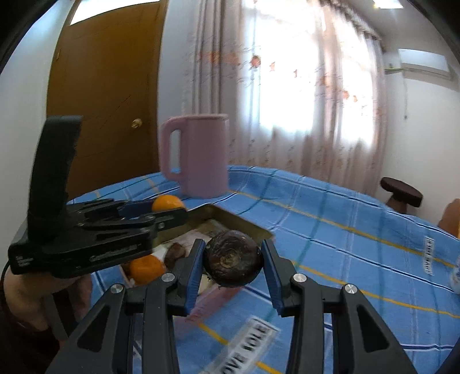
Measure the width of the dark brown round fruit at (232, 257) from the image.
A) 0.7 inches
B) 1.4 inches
B
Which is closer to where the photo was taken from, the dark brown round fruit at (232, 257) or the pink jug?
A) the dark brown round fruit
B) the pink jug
A
